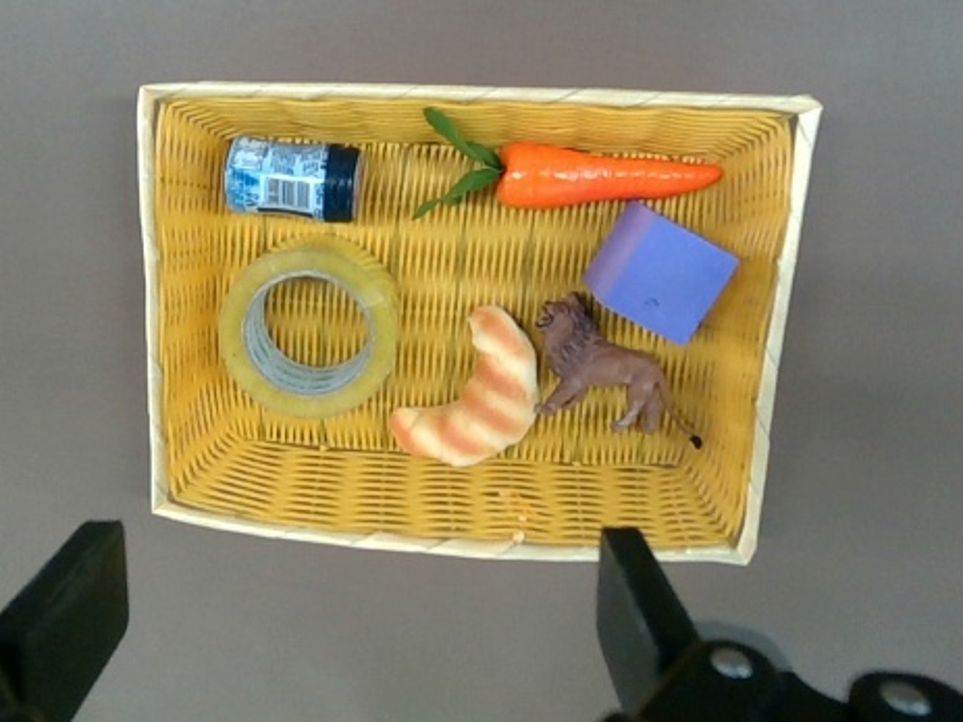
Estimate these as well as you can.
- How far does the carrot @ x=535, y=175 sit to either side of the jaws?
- Right 8.2 centimetres.
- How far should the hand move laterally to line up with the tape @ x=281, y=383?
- Left 7.6 centimetres.
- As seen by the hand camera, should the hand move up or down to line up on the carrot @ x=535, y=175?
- Up.
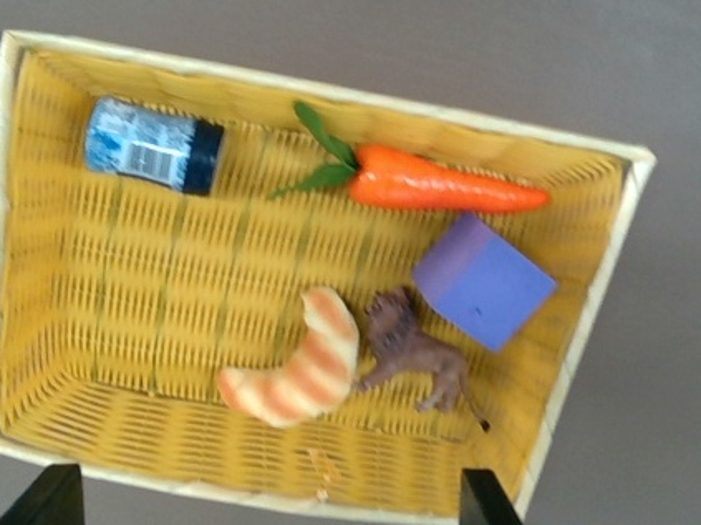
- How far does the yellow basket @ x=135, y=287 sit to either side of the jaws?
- Left 12.0 centimetres.
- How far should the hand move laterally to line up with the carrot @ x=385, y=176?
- Right 5.5 centimetres.
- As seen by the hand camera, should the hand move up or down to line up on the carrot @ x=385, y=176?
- Up.
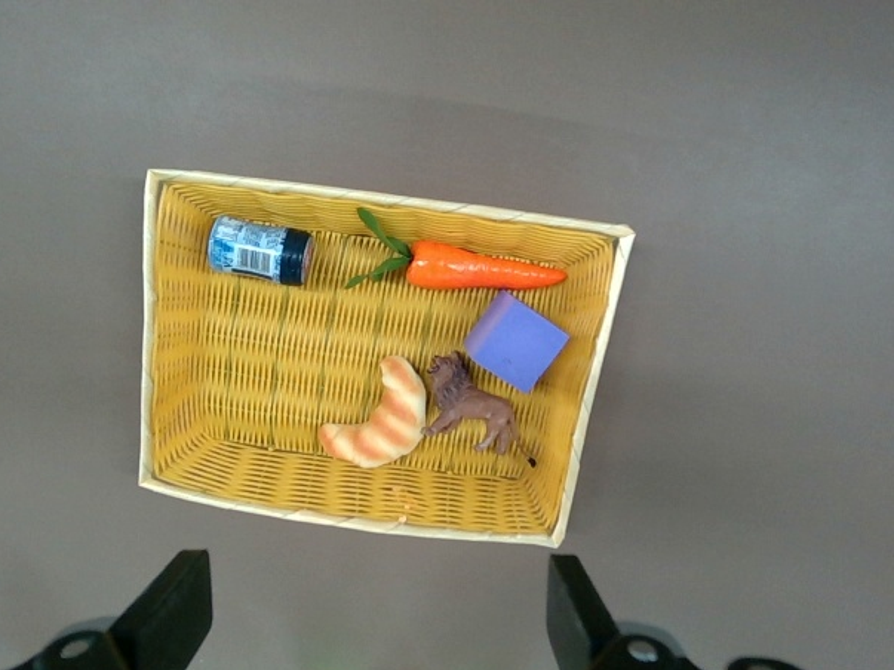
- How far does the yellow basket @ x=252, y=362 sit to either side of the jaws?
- Left 14.7 centimetres.
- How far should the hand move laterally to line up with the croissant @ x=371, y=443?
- Left 3.3 centimetres.
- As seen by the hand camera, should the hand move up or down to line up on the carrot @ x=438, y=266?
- Up.
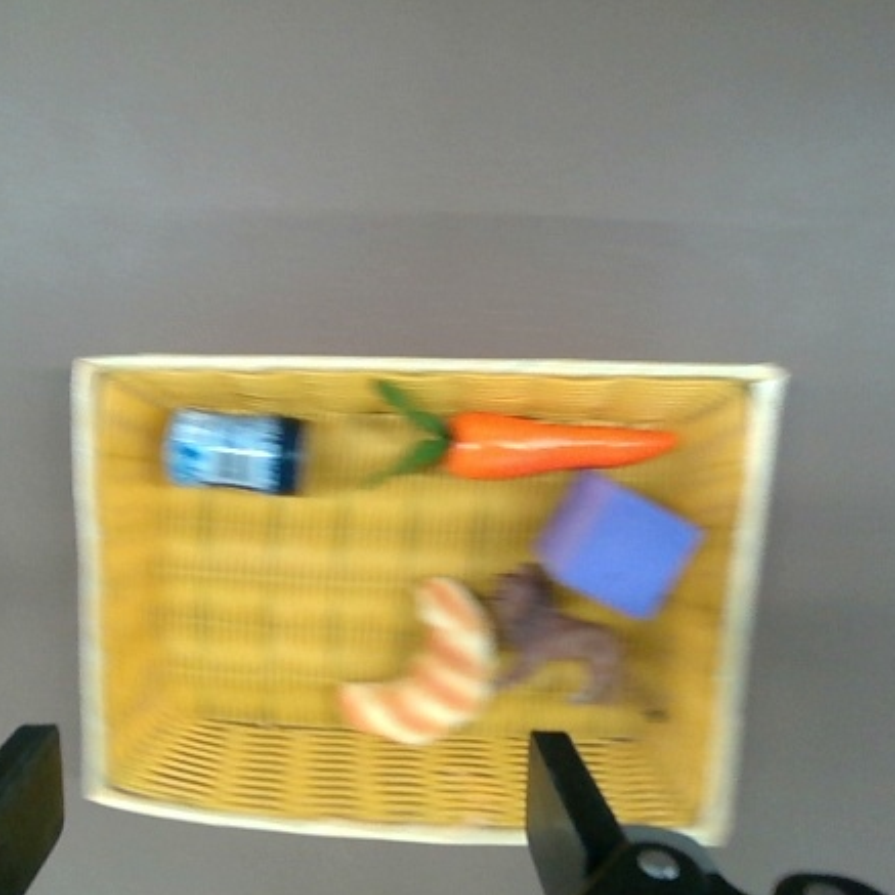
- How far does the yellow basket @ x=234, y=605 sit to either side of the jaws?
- Left 6.6 centimetres.
